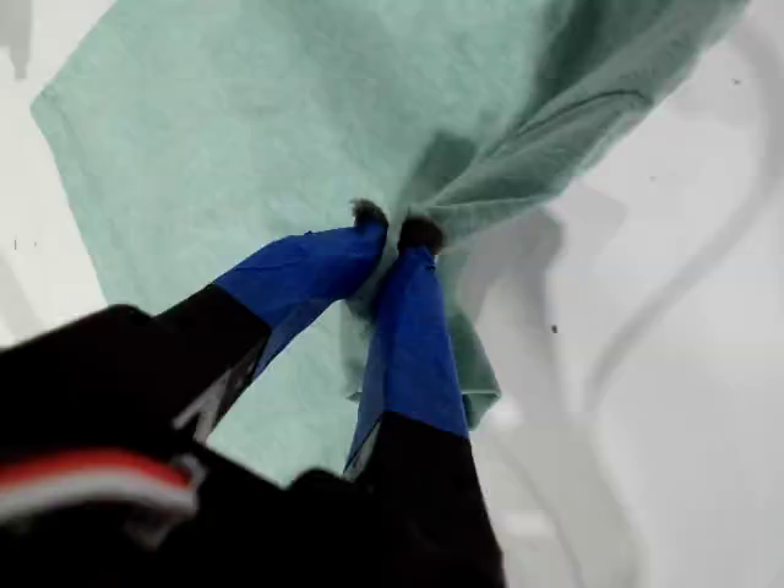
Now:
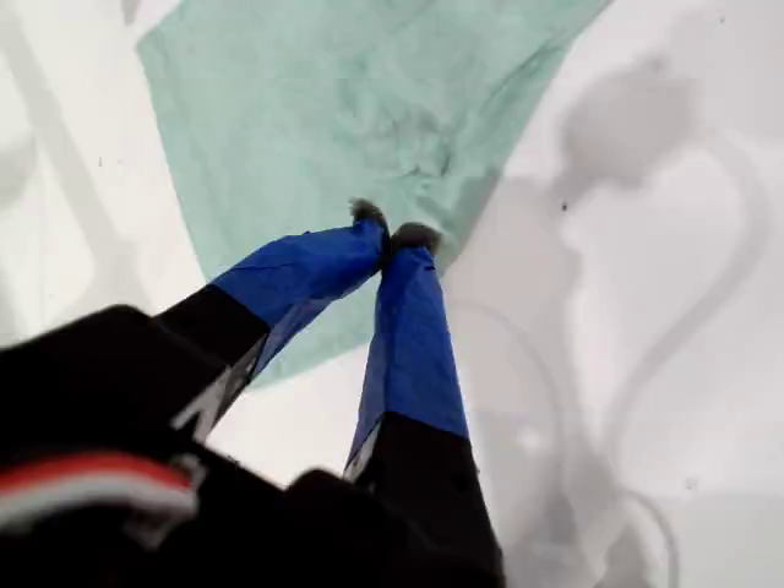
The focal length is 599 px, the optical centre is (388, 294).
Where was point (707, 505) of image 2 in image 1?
out of view
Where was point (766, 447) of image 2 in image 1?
out of view
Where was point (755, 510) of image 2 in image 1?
out of view
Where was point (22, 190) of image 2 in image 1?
out of view
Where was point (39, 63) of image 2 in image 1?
out of view
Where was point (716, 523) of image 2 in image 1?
out of view
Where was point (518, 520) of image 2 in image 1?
out of view
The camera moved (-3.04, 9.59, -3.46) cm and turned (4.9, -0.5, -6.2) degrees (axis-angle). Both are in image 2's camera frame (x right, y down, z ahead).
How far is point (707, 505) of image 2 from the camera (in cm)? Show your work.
In image 1: out of view, so can't triangulate
Depth ≈ 25.0 cm
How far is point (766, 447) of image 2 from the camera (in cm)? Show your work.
In image 1: out of view, so can't triangulate
Depth ≈ 23.6 cm
